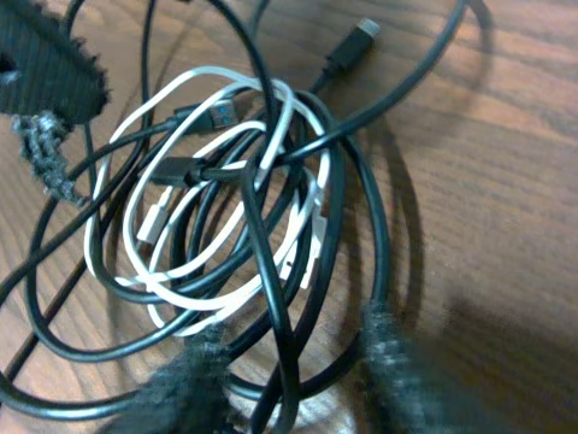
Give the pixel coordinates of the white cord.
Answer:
[164,89]

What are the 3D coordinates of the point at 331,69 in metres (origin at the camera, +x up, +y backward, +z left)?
(0.069, -0.182, -0.020)

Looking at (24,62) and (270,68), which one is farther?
(270,68)

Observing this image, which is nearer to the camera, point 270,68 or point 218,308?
point 218,308

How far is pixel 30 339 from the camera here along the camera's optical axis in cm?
19.5

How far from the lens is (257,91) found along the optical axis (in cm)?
20.4

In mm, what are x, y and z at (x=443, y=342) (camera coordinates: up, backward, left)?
(-38, -118, -47)

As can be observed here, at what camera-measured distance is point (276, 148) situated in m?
0.126

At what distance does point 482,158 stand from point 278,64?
0.119m

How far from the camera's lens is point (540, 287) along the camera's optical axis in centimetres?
11.3

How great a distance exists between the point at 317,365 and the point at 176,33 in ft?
0.798

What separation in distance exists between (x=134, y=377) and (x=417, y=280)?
0.120 metres

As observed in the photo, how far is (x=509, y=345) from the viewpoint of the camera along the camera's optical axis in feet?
0.362

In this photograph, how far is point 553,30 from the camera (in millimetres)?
147

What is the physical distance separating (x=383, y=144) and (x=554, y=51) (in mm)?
69

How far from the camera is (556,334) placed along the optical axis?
0.107 m

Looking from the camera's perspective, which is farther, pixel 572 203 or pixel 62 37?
pixel 572 203

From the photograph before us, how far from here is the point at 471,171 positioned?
137 millimetres
